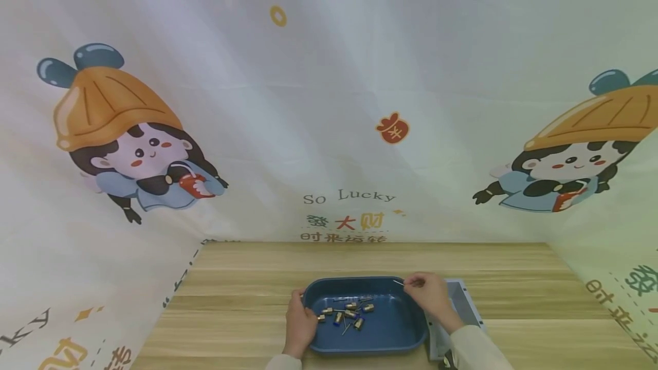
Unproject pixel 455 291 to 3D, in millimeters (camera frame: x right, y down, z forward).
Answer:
(263, 265, 590)

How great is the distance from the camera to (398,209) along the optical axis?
65.4 cm

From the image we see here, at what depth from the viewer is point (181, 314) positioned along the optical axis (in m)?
0.605

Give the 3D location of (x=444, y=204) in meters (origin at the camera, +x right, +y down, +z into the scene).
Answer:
(0.255, 0.054, 0.632)

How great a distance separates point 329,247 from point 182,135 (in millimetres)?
489

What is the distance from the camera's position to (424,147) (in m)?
0.488

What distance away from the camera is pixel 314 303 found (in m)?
0.609

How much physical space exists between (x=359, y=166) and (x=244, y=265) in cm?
44.3

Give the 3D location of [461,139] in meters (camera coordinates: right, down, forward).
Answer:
(0.224, -0.089, 0.479)

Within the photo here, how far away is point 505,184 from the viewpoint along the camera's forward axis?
572 millimetres

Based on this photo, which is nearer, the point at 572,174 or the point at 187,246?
the point at 572,174

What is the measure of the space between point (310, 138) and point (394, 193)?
247mm

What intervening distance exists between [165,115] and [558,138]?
69.6cm

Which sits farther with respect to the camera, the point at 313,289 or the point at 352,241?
the point at 352,241

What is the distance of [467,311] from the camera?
1.772 feet

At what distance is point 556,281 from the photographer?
0.658 metres

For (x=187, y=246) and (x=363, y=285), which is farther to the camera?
(x=187, y=246)

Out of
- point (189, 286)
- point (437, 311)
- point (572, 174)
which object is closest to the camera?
point (437, 311)

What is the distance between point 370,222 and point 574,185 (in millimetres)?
444

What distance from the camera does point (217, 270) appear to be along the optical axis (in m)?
0.695

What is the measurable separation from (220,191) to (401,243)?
0.520m

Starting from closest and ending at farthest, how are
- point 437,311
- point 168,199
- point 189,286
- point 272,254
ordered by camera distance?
point 437,311 < point 168,199 < point 189,286 < point 272,254

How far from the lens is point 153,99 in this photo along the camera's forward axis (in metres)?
0.456
